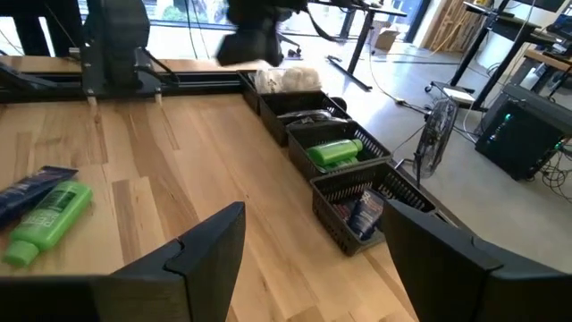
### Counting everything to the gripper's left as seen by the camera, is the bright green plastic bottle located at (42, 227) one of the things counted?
yes

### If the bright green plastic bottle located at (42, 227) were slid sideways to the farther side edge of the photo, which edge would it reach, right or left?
right

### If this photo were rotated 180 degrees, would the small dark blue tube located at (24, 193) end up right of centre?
yes

